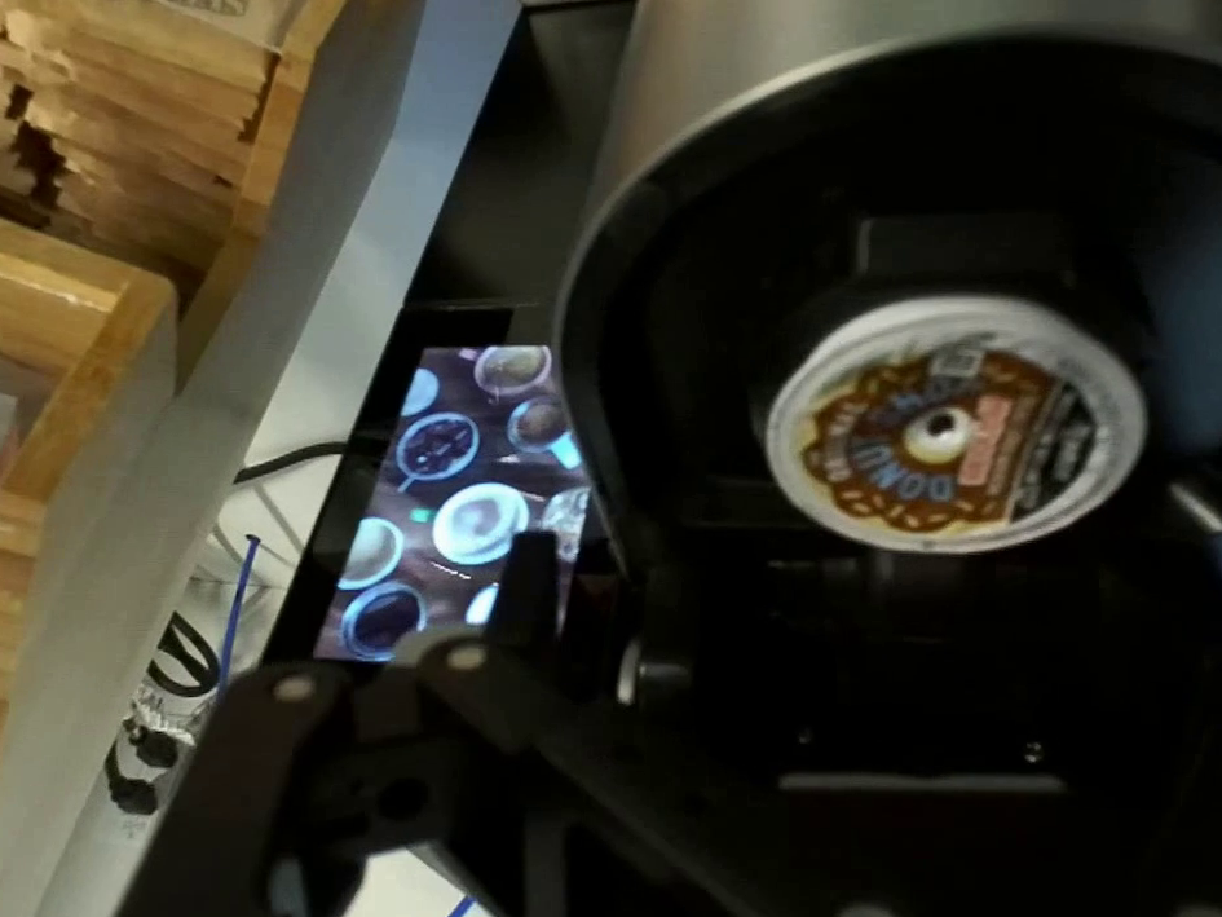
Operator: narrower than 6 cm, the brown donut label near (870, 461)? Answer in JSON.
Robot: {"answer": true}
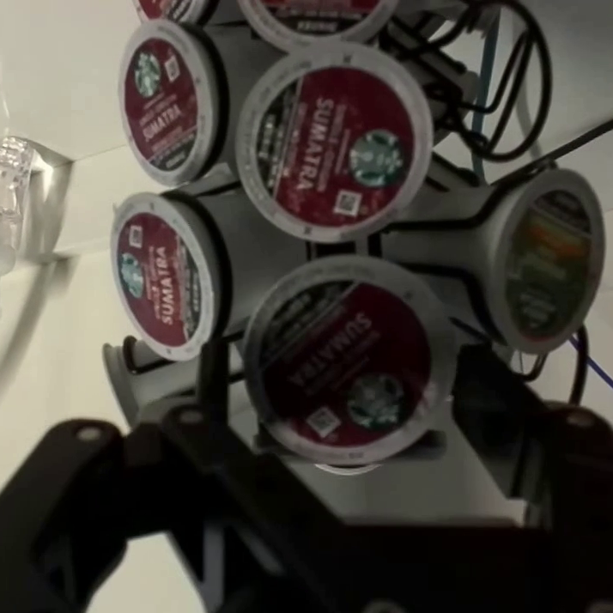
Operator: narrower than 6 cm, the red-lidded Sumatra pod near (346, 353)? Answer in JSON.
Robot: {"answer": true}
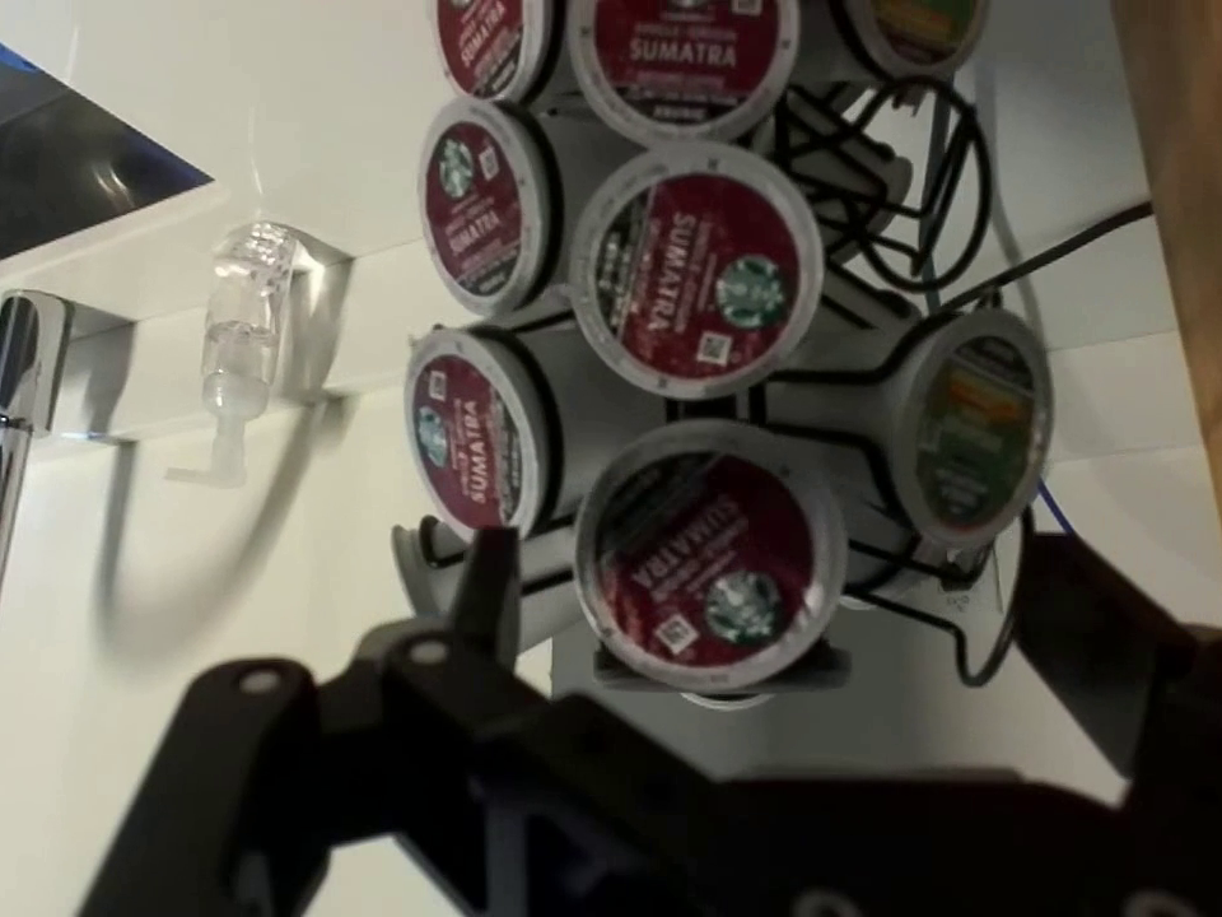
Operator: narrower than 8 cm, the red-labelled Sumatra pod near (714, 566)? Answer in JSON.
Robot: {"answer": true}
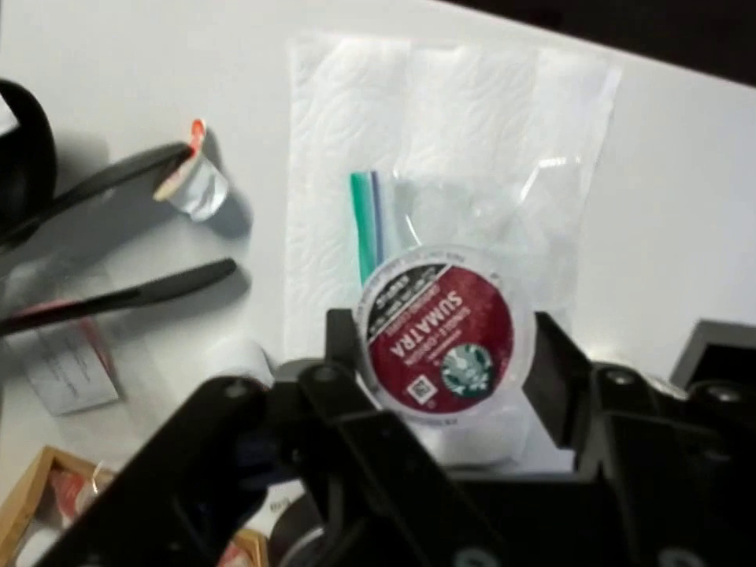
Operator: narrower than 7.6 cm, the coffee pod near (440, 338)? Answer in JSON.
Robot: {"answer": true}
